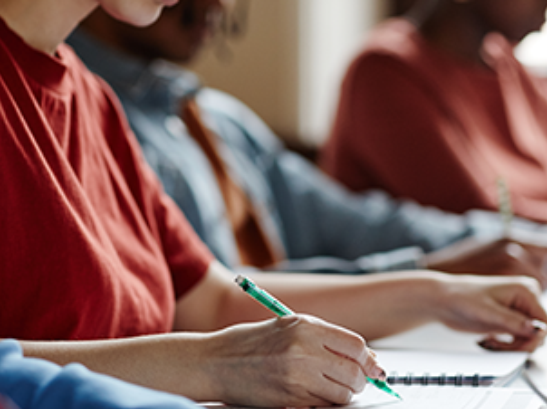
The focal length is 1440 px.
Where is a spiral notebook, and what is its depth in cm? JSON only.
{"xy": [450, 368], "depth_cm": 122.9}
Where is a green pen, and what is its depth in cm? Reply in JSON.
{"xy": [287, 312], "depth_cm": 114.5}
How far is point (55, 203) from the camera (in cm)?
112.2
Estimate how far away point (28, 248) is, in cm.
110.5
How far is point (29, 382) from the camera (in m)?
0.913
